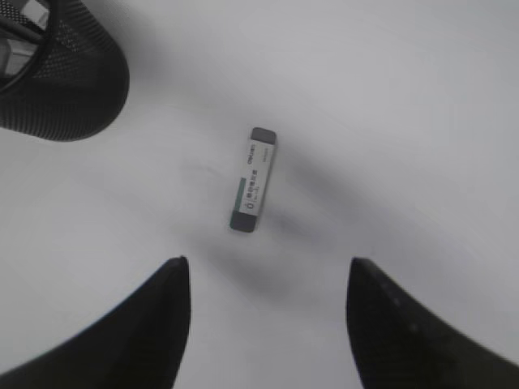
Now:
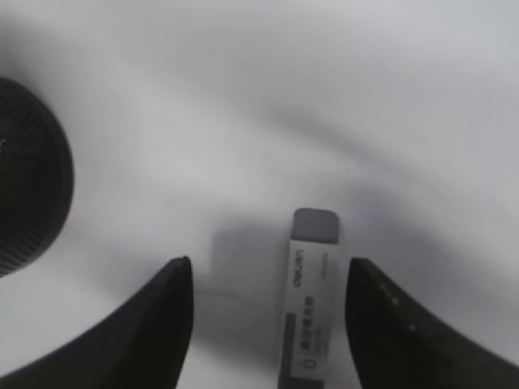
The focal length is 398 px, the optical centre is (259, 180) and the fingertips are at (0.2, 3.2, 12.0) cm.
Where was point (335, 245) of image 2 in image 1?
[272, 144]
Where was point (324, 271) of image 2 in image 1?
[265, 157]
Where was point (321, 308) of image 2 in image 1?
[260, 177]
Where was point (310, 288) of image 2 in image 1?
[256, 166]
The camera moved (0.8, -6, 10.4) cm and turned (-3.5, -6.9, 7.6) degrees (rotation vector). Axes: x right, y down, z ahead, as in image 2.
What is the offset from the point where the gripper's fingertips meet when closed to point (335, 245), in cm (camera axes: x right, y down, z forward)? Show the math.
Match in image 1: (272, 144)
Lens distortion: small
With the camera's turn undone = (272, 144) rotated by (3.5, 6.9, -7.6) degrees = (314, 114)
Disparity in y = 114 − 245 = -131 px
Pixels from centre = 114 − 180 = -66 px
Depth = (focal length × move down − pixels from centre × move ahead) ÷ disparity = (398 × (-6) − (-66) × 10.4) ÷ (-131) = (-2388 − (-686.4)) ÷ (-131) = -1701.6 ÷ (-131) = 13.0 cm
Right of the camera = (x − centre x) × depth ÷ focal length = (335 − 259) × 13.0 ÷ 398 = 2.5 cm
Down from the camera = (y − centre y) × depth ÷ focal length = (245 − 180) × 13.0 ÷ 398 = 2.1 cm
Offset = (right, down, depth) − fingertips = (2.5, 2.1, 13.0) − (0.2, 3.2, 12.0) = (2.3, -1.1, 1.0) cm
If I closed now, would that point be between the fingertips? maybe
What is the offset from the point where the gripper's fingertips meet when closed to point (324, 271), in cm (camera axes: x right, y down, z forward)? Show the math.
Match in image 1: (265, 157)
Lens distortion: small
With the camera's turn undone = (265, 157) rotated by (3.5, 6.9, -7.6) degrees = (309, 128)
Disparity in y = 128 − 271 = -143 px
Pixels from centre = 128 − 180 = -52 px
Depth = (focal length × move down − pixels from centre × move ahead) ÷ disparity = (398 × (-6) − (-52) × 10.4) ÷ (-143) = (-2388 − (-540.8)) ÷ (-143) = -1847.2 ÷ (-143) = 12.9 cm
Right of the camera = (x − centre x) × depth ÷ focal length = (324 − 259) × 12.9 ÷ 398 = 2.1 cm
Down from the camera = (y − centre y) × depth ÷ focal length = (271 − 180) × 12.9 ÷ 398 = 2.9 cm
Offset = (right, down, depth) − fingertips = (2.1, 2.9, 12.9) − (0.2, 3.2, 12.0) = (1.9, -0.3, 0.9) cm
If I closed now, would that point be between the fingertips? maybe
